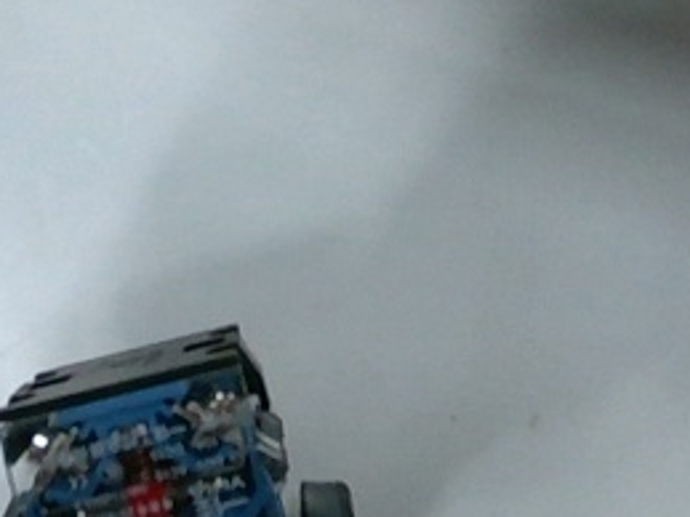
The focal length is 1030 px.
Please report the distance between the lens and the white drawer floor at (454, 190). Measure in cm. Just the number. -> 21.1
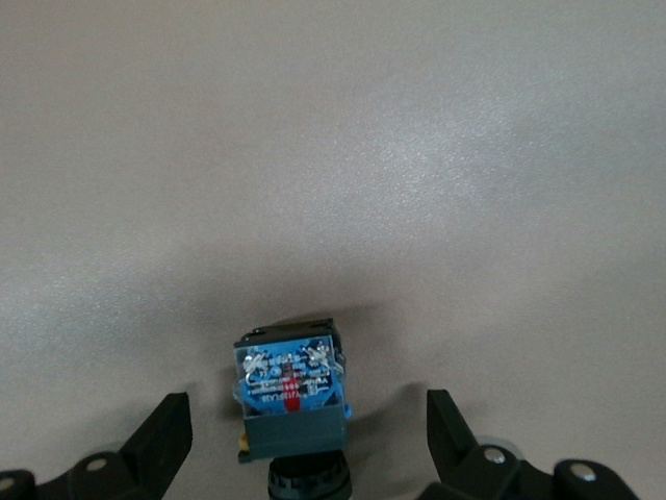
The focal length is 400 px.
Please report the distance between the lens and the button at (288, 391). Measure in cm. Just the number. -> 12.4
